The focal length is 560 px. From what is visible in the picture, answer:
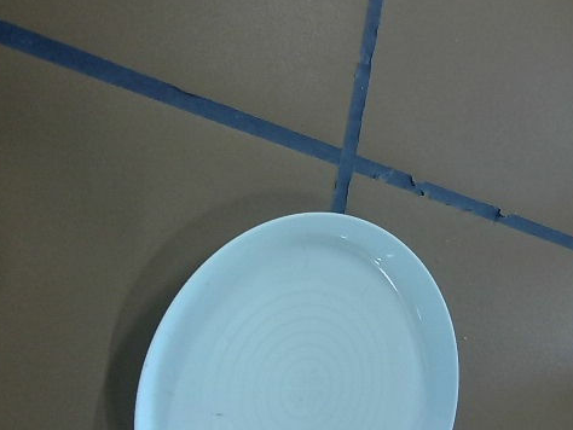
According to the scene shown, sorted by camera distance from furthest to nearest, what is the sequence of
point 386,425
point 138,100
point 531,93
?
point 531,93 → point 386,425 → point 138,100

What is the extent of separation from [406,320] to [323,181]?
9.7cm

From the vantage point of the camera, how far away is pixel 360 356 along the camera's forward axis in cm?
31.5

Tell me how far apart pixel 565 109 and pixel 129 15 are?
31.9cm

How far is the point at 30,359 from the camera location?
0.244 metres

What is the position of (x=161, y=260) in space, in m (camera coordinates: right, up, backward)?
(-0.059, -0.022, -0.271)

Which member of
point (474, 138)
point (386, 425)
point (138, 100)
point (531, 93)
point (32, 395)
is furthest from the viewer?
point (531, 93)

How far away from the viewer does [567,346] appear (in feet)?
1.337

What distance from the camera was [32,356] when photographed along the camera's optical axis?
0.801ft

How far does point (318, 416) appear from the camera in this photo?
0.985 feet

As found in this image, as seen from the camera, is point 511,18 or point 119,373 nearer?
point 119,373

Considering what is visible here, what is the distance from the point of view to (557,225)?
1.334ft

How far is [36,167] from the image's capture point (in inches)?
9.79

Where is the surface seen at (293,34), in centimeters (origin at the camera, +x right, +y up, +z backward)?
(0.4, 9.9, -30.9)

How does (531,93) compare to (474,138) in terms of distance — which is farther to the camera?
(531,93)

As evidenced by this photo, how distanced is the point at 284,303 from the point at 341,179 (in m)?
0.079

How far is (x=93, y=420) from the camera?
10.01 inches

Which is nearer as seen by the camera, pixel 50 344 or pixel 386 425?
pixel 50 344

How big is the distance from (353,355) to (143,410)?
119 millimetres

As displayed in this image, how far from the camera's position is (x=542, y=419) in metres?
0.392

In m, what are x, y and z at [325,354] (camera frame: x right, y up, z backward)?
(0.022, -0.076, -0.304)

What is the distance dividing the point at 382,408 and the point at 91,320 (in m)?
0.169

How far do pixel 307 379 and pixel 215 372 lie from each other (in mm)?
53
